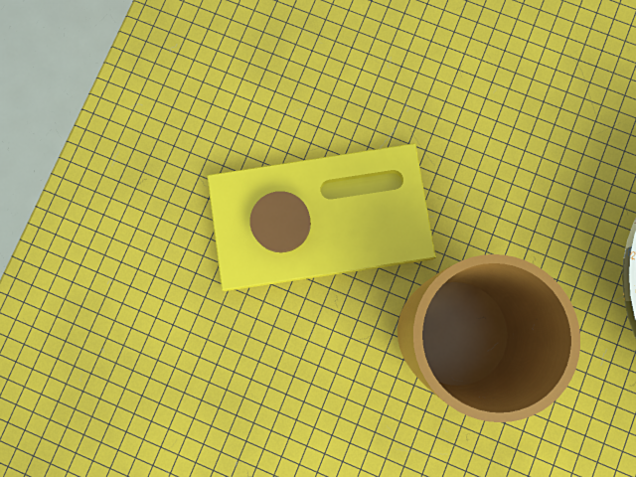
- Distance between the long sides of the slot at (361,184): 1 centimeter
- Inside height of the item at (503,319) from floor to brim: 7 centimeters
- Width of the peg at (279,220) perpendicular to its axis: 3 centimeters
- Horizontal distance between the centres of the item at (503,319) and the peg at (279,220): 9 centimeters
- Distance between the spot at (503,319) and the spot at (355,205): 8 centimeters
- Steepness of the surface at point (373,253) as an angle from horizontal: 0 deg
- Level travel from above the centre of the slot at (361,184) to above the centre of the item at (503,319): 8 centimeters
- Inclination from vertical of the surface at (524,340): 2 deg
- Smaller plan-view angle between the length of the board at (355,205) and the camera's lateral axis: 9 deg
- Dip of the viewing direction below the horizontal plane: 82 deg
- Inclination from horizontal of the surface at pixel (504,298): 87 deg
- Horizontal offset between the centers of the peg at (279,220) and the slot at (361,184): 4 centimeters
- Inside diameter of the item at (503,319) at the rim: 5 centimeters
